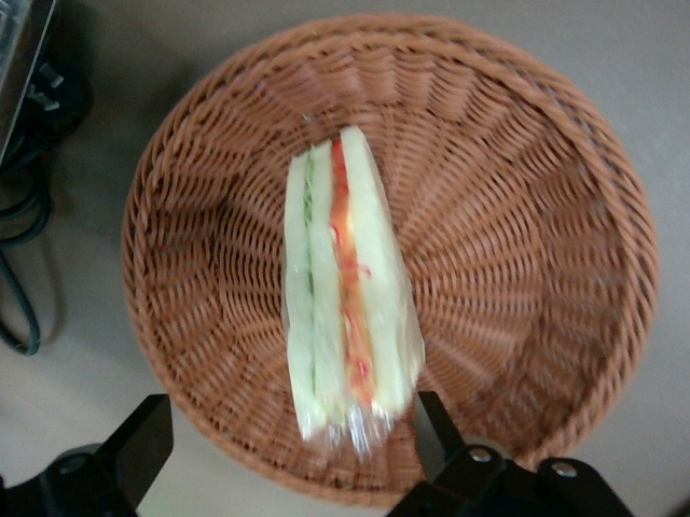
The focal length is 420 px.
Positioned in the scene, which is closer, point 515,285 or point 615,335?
point 615,335

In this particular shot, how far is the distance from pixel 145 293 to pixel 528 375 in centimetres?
24.5

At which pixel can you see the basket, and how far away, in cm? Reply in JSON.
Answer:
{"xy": [519, 215], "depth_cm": 24.4}

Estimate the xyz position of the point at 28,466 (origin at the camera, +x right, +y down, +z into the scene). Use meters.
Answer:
(-0.302, 0.192, 0.395)

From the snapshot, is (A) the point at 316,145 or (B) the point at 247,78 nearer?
(B) the point at 247,78

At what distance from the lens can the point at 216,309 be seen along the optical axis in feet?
0.962

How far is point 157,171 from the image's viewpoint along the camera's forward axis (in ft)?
0.726

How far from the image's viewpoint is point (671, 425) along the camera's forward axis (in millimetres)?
294

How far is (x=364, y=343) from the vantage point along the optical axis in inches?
6.77

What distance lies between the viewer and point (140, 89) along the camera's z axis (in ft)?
0.872

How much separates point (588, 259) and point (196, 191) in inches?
8.88

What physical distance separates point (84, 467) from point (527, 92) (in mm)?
210

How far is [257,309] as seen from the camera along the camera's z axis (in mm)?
289

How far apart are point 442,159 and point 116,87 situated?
212 millimetres

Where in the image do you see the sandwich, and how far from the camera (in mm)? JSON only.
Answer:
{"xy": [348, 292], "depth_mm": 183}

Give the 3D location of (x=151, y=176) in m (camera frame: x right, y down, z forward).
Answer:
(-0.104, -0.047, 0.221)

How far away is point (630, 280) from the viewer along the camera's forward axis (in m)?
0.204

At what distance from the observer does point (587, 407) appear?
0.229 m

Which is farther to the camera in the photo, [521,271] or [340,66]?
[521,271]
